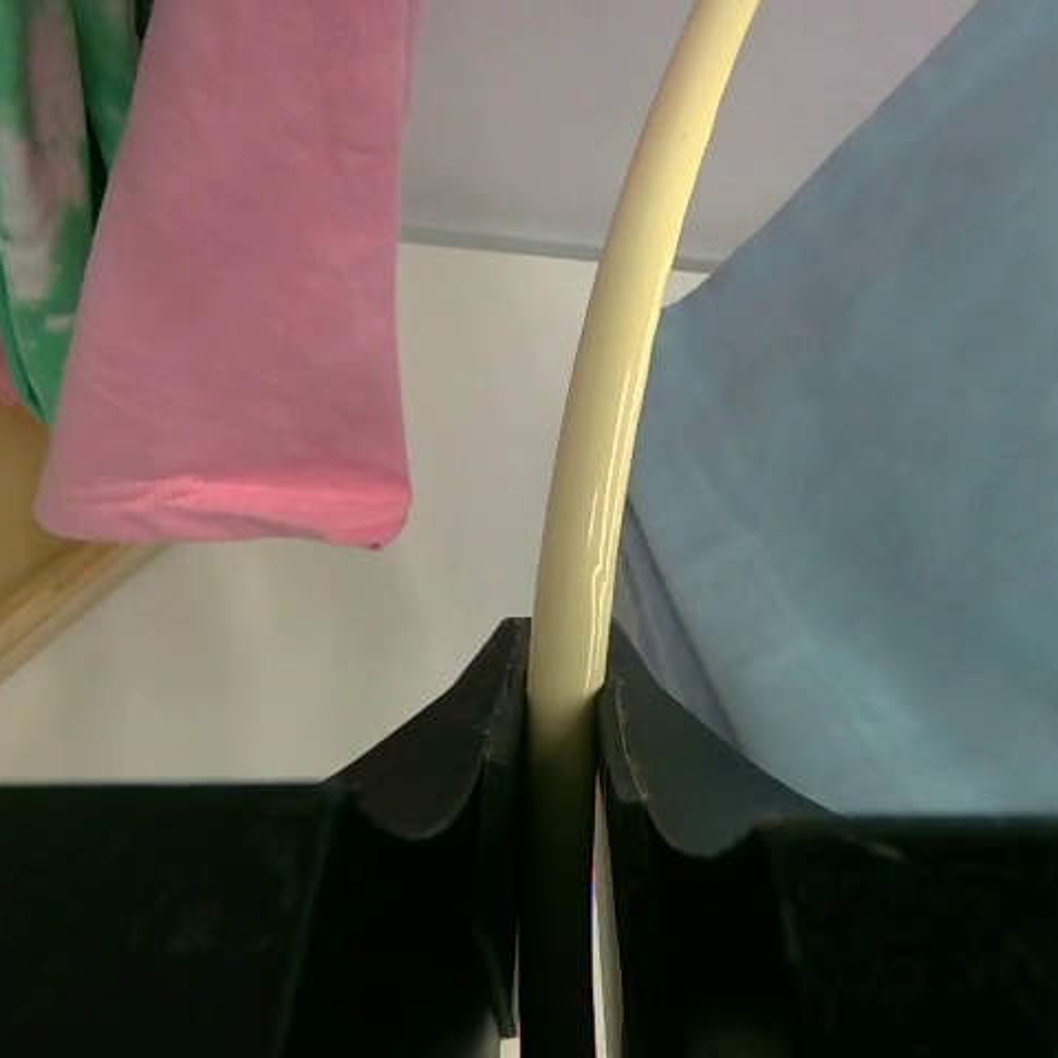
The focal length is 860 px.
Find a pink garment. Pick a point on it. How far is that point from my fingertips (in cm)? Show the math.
Where the fingertips would meet: at (559, 641), depth ≈ 14.9 cm
Pink garment: at (230, 406), depth ≈ 21.8 cm
Forward = object depth - fingertip depth = 21.8 - 14.9 = 6.9 cm
Right of the fingertips ≈ -8.3 cm
Down from the fingertips ≈ -5.1 cm
Distance = √(forward² + right² + down²) = √(6.9² + (-8.3)² + (-5.1)²) = 11.9 cm
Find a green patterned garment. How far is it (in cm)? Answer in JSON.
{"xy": [25, 164], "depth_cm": 19.6}
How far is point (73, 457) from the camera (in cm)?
21.0
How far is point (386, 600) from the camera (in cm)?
53.8
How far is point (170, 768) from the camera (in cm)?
44.1
